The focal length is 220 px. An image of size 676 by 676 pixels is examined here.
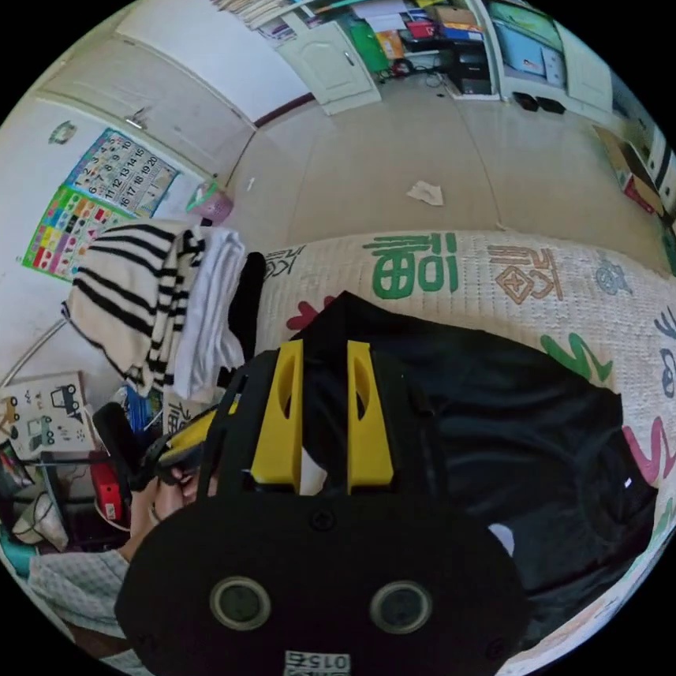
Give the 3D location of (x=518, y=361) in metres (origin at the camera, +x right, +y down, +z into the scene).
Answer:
(0.149, 0.018, 0.147)

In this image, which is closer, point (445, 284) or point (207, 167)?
point (445, 284)

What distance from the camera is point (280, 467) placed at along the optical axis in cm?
5.8

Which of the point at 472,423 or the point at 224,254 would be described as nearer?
the point at 472,423

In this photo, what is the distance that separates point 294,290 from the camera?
0.254 metres

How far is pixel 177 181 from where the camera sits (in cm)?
96.8

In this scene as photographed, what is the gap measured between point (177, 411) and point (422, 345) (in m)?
0.411

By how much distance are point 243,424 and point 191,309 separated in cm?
16.7

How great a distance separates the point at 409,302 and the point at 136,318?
0.261 metres

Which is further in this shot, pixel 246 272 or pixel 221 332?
pixel 246 272

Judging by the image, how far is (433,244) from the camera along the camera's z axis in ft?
0.676

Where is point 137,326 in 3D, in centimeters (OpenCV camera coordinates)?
(-19.0, -1.3, 15.7)

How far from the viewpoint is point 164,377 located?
0.174 meters

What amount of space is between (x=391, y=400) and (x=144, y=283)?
224mm

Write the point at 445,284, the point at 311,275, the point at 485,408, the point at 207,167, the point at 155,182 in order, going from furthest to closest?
1. the point at 207,167
2. the point at 155,182
3. the point at 311,275
4. the point at 445,284
5. the point at 485,408

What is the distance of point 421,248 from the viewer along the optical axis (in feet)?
0.684

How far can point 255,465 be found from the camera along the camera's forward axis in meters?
0.058

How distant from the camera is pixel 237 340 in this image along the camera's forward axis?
0.761 feet

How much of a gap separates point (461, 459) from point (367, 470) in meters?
0.140

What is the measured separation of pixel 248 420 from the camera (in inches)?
2.81

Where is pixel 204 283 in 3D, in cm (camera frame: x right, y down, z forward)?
(-12.8, -5.4, 18.6)

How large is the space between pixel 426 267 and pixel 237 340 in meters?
0.213

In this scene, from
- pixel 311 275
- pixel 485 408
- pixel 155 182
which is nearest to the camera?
pixel 485 408
